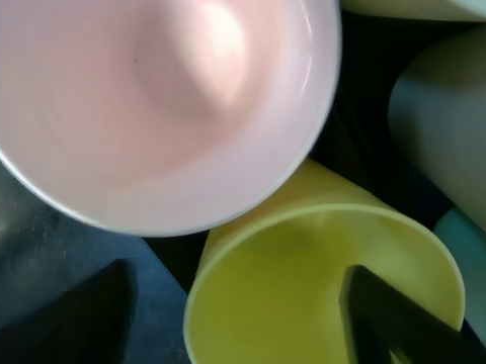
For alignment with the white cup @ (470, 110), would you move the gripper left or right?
right
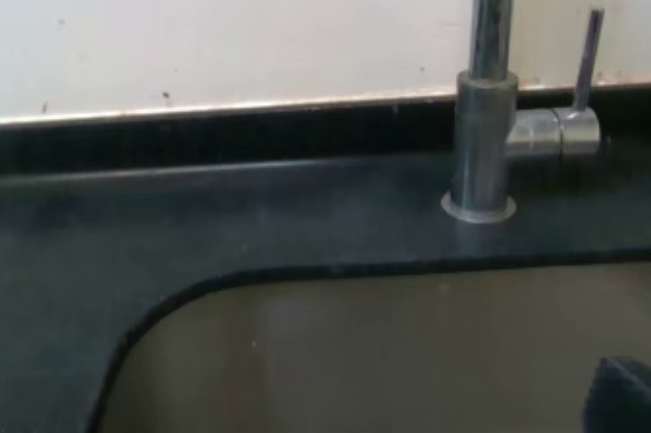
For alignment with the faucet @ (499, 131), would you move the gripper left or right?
right
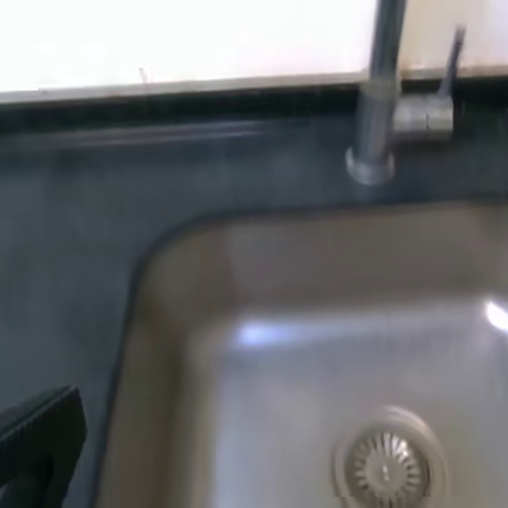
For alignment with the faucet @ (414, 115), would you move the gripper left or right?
right
